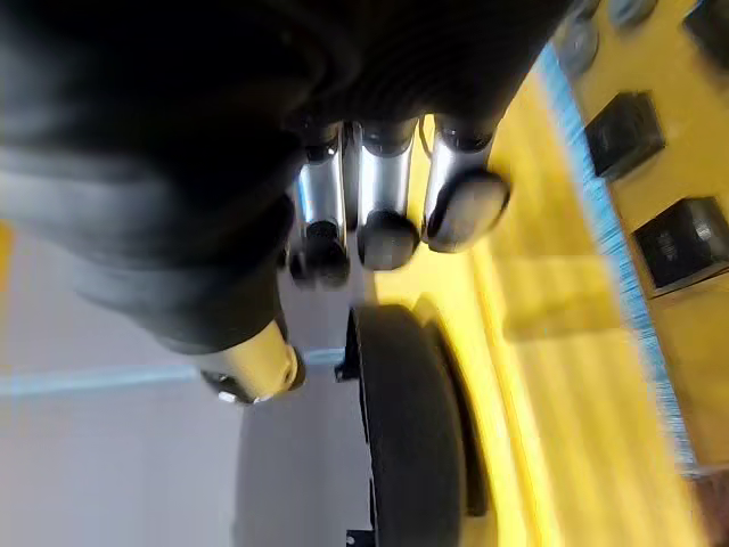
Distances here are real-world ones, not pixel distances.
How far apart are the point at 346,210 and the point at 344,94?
0.072 m

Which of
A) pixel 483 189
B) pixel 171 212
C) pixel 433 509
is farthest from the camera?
pixel 433 509

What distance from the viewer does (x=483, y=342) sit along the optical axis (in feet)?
0.648

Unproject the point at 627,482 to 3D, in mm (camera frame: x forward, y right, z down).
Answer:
(168, 134, 97)

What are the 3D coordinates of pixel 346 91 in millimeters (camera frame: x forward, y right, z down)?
(61, -1, -34)

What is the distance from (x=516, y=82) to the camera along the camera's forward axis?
7.1 cm

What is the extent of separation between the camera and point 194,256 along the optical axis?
0.216 feet

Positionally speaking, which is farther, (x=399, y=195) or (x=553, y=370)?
(x=553, y=370)

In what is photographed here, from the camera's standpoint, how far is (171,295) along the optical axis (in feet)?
0.234

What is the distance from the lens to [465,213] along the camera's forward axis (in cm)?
11.4

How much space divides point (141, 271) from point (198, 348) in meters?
0.034

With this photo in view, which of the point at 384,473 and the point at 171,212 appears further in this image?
the point at 384,473

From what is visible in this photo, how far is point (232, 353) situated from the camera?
105 mm

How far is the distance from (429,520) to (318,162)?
0.183 meters

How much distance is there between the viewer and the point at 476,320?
0.202 metres

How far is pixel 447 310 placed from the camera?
0.234 meters

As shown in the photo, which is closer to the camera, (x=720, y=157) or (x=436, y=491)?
(x=436, y=491)

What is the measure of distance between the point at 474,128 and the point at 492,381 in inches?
5.94

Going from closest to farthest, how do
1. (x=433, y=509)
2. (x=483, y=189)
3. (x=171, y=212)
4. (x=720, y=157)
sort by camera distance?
1. (x=171, y=212)
2. (x=483, y=189)
3. (x=433, y=509)
4. (x=720, y=157)

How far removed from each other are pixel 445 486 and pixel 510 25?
0.202 metres

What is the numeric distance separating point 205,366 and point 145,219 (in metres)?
0.065

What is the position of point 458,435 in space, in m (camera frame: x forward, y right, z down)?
(0.202, 0.061, 0.088)

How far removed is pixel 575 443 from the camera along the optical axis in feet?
0.566
